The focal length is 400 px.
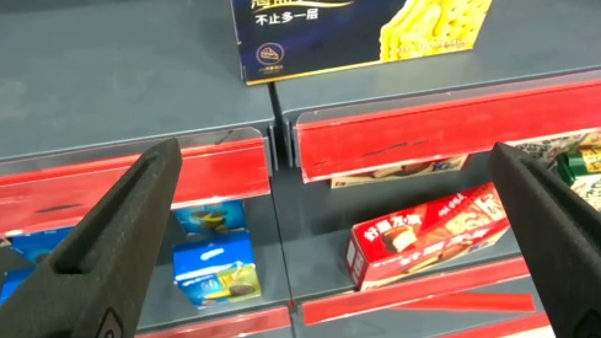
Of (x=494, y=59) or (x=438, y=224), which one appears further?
(x=438, y=224)

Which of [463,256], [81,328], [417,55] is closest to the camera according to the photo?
[81,328]

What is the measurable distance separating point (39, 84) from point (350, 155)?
210mm

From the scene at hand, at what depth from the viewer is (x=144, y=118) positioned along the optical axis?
249mm

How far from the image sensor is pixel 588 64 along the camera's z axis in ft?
0.879

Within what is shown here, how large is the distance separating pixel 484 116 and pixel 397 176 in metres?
0.427

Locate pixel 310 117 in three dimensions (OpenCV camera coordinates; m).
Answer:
(0.006, -0.032, 0.252)

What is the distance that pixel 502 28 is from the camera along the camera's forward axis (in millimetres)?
289

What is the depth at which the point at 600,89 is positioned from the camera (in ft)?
0.880

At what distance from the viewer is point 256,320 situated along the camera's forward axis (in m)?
0.574

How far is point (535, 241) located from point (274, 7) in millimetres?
177

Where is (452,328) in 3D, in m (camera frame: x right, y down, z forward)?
(0.258, 0.270, 0.670)

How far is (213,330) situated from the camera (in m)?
0.566

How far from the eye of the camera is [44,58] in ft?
0.912

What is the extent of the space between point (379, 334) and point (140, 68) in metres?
0.568

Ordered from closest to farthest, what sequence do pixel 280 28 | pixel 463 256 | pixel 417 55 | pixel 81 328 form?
pixel 81 328 → pixel 280 28 → pixel 417 55 → pixel 463 256

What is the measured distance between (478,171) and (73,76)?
632 millimetres

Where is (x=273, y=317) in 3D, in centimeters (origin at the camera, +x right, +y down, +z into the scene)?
(-3.8, 21.4, 57.8)

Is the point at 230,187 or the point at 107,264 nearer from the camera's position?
the point at 107,264

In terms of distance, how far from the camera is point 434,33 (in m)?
0.258

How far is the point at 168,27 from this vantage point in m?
0.294

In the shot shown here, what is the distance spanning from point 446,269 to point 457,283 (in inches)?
1.44

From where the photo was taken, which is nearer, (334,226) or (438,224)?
(438,224)
